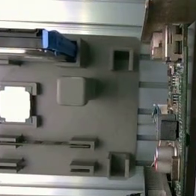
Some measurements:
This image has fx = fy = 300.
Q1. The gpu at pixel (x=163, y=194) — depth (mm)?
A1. 125 millimetres.

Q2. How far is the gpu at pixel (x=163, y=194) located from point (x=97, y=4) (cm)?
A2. 35.6 centimetres.

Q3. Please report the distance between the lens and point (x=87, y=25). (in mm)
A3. 438 millimetres.

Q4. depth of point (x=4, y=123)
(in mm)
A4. 445 millimetres.

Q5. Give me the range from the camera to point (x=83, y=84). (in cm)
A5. 29.7 centimetres.

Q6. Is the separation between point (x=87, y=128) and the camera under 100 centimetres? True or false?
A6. True.

